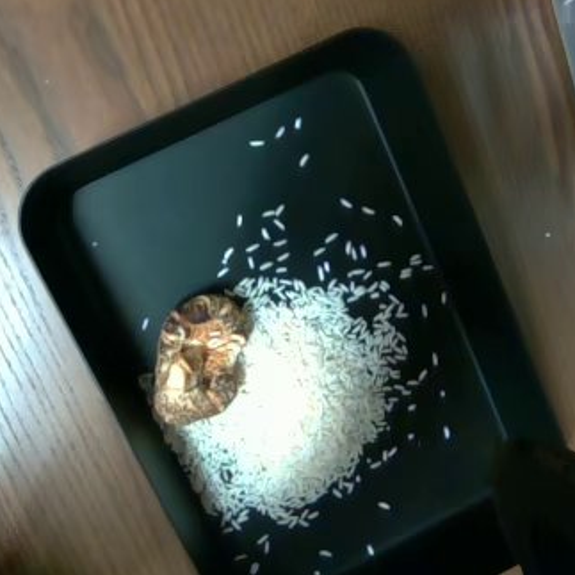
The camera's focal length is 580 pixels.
Input: Please tell me the depth of the black tray near (129,216) as seen from the camera. I need it in metres.
Output: Seen from the camera, the black tray near (129,216) lies at a depth of 0.285 metres.
Input: Relative to the hand, does the black tray near (129,216) fall on the left or right?
Output: Relative to the end effector, the black tray near (129,216) falls on the left.
